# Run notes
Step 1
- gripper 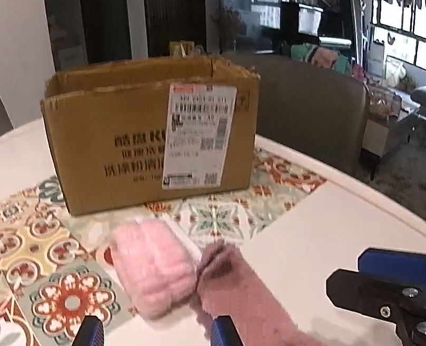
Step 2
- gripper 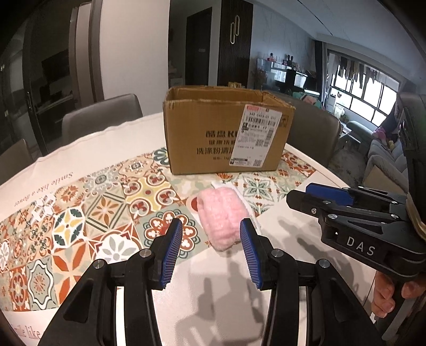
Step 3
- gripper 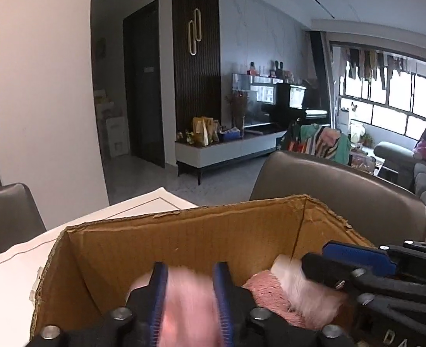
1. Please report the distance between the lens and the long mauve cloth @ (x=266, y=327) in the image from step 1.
around 23.2 centimeters
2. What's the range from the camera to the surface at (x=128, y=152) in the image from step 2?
around 39.1 centimeters
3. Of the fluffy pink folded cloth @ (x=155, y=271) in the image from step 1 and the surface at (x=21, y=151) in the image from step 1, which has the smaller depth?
the fluffy pink folded cloth @ (x=155, y=271) in the image from step 1
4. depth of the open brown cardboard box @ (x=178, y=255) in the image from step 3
around 20.0 centimeters
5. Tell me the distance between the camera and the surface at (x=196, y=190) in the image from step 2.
around 29.7 centimeters
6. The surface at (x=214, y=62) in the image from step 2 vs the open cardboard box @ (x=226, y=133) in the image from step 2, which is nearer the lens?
the open cardboard box @ (x=226, y=133) in the image from step 2
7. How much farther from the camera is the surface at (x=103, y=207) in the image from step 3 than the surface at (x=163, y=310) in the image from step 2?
118.9 centimeters
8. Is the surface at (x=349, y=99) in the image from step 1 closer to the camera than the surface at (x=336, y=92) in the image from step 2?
yep
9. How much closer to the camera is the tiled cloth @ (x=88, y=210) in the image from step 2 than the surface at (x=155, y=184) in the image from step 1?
13.4 centimeters
